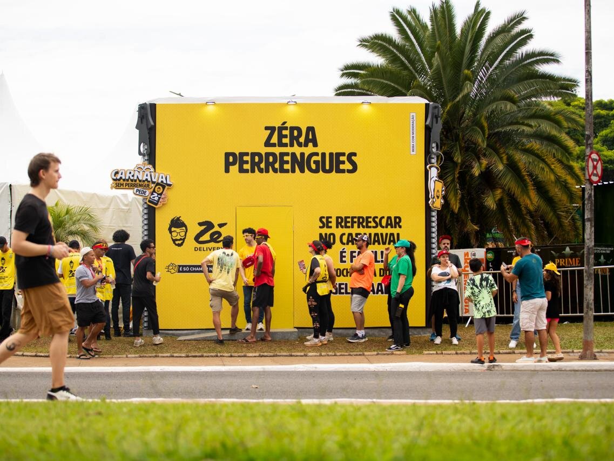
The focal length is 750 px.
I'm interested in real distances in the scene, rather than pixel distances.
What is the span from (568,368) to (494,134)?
43.9ft

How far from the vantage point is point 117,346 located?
1379cm

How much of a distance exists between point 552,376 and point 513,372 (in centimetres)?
69

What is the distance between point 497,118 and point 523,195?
2672 millimetres

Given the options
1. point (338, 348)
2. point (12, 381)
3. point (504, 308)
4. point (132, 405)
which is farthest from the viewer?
point (504, 308)

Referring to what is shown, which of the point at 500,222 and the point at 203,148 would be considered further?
the point at 500,222

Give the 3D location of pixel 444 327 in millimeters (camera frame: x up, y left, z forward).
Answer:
(-2254, -3198, 17637)

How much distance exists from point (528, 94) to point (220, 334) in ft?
45.2

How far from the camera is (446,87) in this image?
22561 mm

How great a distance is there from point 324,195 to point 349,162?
830 millimetres

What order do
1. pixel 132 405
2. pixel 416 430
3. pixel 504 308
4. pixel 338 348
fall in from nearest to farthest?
pixel 416 430 → pixel 132 405 → pixel 338 348 → pixel 504 308

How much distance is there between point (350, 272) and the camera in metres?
14.9

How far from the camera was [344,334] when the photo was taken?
15.1 metres

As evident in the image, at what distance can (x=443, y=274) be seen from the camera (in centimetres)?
1399

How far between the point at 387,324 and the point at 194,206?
178 inches

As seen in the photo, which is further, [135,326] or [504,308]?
[504,308]

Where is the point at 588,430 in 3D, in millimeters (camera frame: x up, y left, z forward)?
(-1322, -1865, 5022)

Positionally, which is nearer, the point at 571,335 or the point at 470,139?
the point at 571,335

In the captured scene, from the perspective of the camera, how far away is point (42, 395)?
8.23 metres

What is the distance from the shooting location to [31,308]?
6521mm

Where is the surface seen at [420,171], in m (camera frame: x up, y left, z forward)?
(1.18, -2.28, 15.21)

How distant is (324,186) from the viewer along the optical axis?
1509 cm

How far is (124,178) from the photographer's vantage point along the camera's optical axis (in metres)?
14.4
